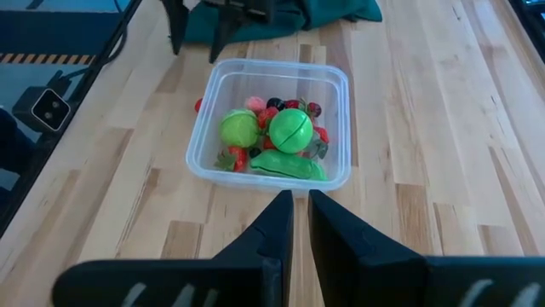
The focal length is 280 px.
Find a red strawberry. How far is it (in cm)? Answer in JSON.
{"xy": [269, 113], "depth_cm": 34.8}
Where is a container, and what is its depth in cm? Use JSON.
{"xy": [244, 78], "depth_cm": 37.2}
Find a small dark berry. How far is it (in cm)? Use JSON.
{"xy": [254, 152], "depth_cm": 34.2}
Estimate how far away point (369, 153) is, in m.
0.363
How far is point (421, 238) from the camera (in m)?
0.310
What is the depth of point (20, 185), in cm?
33.6
